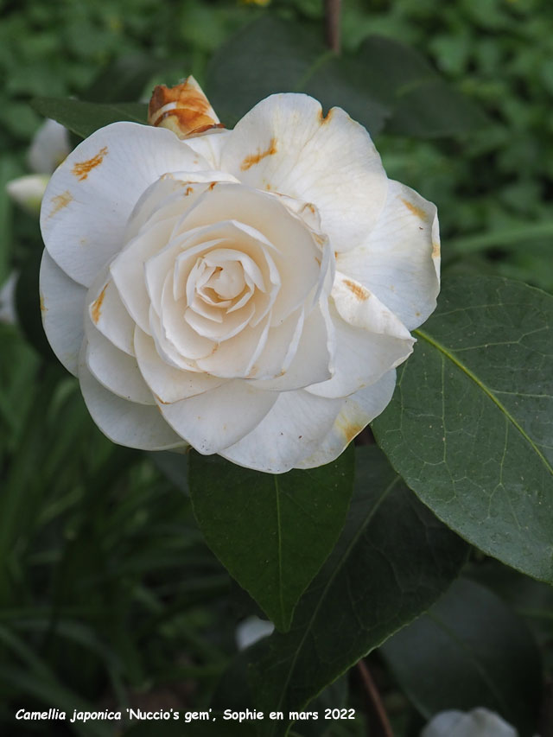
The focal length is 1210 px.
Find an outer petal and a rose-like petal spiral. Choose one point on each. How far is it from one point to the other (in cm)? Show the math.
Outer petal: pixel (104, 192), depth: about 25.1 cm
Rose-like petal spiral: pixel (238, 283), depth: about 25.1 cm
Offset across the image: about 3.3 cm
Depth offset = 25.1 - 25.1 = 0.0 cm
Straight-line distance = sqrt(offset across the image^2 + depth offset^2) = sqrt(3.3^2 + 0.0^2) = 3.3 cm
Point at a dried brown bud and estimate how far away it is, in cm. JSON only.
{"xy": [182, 110], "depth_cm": 26.5}
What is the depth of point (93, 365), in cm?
24.5
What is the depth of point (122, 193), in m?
0.25
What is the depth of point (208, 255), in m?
0.25
